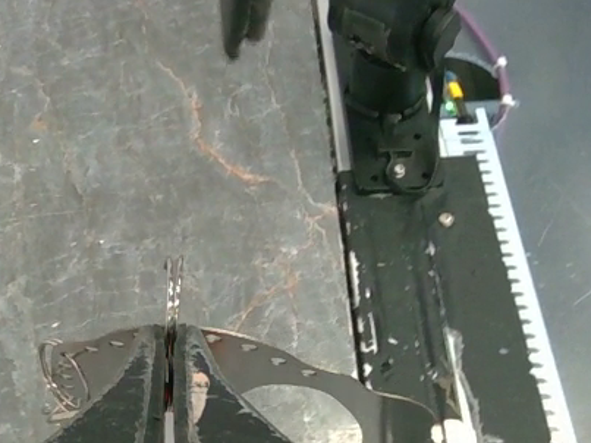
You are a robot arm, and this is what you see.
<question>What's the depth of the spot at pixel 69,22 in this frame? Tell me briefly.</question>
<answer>Looks like 64.6 centimetres.</answer>
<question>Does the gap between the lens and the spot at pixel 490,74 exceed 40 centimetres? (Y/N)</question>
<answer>Y</answer>
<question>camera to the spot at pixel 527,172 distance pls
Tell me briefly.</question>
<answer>Looks like 55.1 centimetres.</answer>
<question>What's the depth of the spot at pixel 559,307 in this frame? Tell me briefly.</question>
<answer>Close to 48.7 centimetres.</answer>
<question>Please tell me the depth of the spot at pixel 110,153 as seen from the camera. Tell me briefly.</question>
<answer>Estimated at 55.4 centimetres.</answer>
